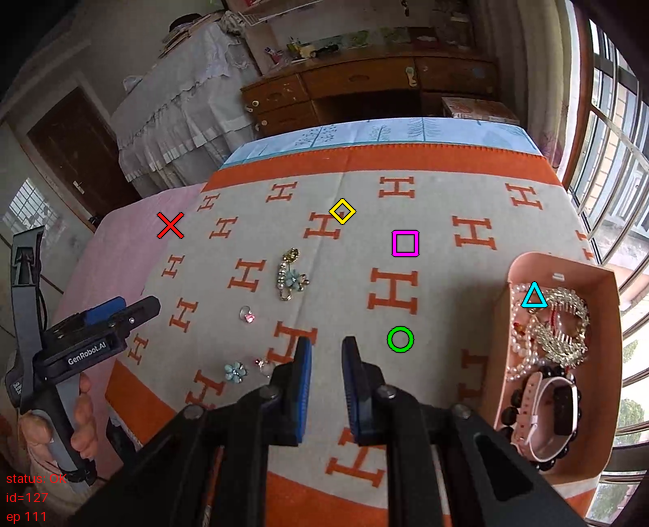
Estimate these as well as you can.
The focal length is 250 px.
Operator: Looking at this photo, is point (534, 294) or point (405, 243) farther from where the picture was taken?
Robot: I think point (405, 243).
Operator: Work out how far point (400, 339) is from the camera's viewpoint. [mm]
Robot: The depth is 198 millimeters.
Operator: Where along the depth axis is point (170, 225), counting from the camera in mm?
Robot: Point (170, 225) sits about 704 millimeters away.
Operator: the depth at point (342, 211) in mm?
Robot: It's roughly 297 millimeters from the lens.
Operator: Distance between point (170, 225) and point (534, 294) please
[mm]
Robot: ~914 millimeters
